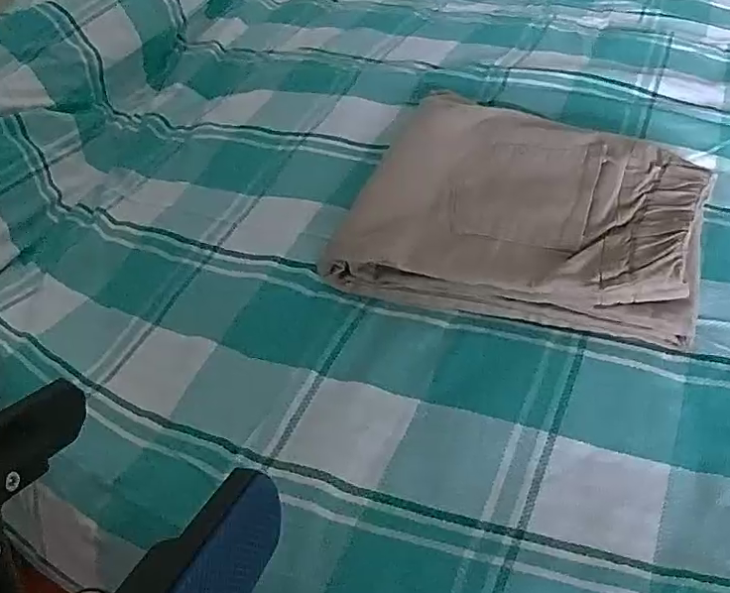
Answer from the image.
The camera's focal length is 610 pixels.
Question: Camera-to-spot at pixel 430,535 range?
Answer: I'd say 329 mm.

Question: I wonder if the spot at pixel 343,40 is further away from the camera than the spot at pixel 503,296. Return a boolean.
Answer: True

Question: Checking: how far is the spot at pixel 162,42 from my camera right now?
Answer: Roughly 821 mm.

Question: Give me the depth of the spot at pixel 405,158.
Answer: Somewhere near 540 mm.

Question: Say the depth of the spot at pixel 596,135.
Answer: 513 mm.

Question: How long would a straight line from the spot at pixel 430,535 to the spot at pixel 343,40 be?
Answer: 670 mm

